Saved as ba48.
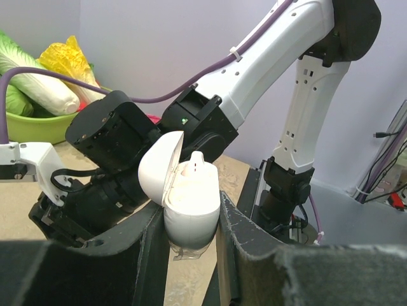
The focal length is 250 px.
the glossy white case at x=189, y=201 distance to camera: 0.10 m
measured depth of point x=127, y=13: 0.76 m
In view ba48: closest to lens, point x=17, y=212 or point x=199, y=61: point x=17, y=212
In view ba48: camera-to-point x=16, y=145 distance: 0.23 m
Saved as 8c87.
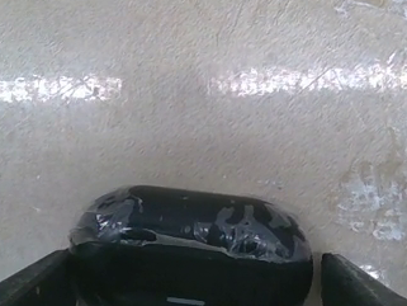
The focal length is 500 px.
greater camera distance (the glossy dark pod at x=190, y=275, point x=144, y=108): point x=144, y=108
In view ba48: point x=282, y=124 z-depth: 0.75 m
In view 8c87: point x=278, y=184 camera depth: 0.15 m
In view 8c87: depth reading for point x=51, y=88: 0.15 m
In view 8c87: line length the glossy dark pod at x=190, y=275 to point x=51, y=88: 0.07 m
